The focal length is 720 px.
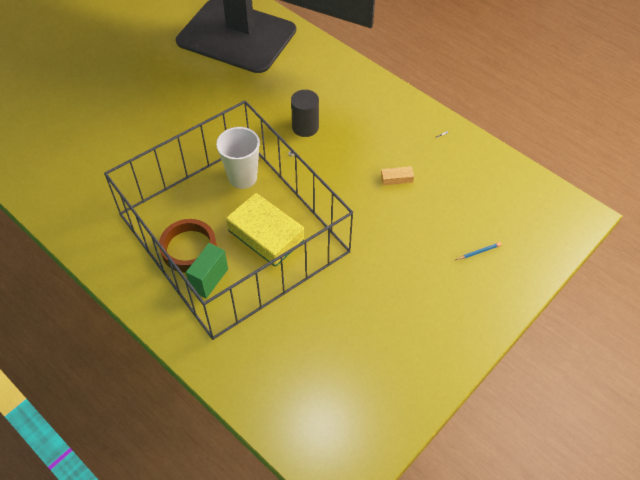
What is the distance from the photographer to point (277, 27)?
60.77 inches

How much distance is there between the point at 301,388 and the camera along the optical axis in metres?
1.09

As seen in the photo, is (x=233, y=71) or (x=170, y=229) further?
(x=233, y=71)

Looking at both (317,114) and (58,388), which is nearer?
(317,114)

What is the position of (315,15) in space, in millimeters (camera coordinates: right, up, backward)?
(-16, 819, -2635)

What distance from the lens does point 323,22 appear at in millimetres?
2613

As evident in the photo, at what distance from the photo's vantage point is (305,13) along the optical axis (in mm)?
2641

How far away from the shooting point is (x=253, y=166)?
126.5cm

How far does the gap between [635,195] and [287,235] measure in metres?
1.40

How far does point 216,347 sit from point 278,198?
307mm

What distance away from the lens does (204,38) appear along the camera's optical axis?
152.3 centimetres

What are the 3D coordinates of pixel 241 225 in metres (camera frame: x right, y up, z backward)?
(-0.132, 0.024, -1.215)

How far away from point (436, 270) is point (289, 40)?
0.63 m

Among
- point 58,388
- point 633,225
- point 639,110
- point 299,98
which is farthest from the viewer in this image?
point 639,110

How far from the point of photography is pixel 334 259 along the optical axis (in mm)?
1217

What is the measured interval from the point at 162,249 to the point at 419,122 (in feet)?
1.91

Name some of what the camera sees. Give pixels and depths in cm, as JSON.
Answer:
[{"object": "cup", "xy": [239, 147], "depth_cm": 129.7}, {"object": "box", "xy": [207, 270], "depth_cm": 114.1}]

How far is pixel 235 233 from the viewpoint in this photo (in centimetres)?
123.8
